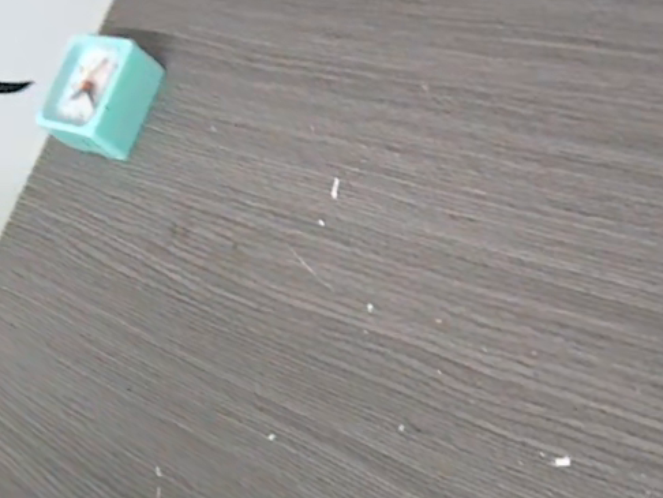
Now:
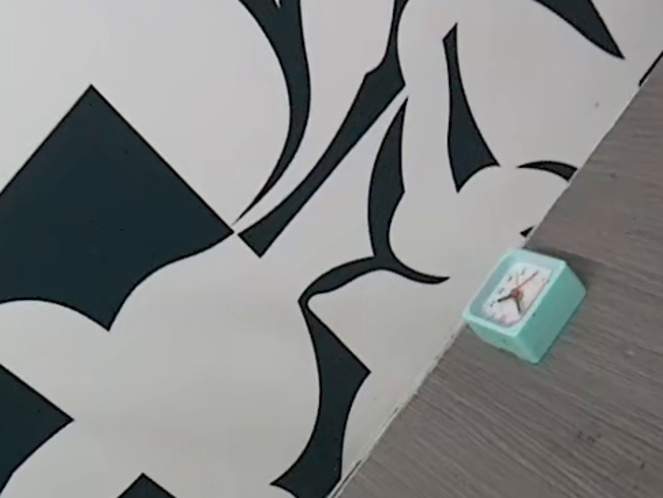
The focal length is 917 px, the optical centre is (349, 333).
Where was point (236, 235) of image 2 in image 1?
out of view
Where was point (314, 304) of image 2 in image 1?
out of view
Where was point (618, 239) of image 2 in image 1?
[190, 6]
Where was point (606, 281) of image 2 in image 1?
[183, 55]
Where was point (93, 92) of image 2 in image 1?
out of view
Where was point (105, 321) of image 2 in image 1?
out of view
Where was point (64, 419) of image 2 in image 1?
out of view
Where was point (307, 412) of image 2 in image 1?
out of view
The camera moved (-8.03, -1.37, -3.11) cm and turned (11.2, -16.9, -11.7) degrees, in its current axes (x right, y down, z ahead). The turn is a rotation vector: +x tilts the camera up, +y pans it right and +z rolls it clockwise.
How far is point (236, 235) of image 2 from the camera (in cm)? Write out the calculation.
Same point in image 1: out of view, so can't triangulate
Estimated depth ≈ 64.9 cm
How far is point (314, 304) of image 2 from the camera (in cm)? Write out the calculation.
Same point in image 1: out of view, so can't triangulate
Estimated depth ≈ 69.4 cm
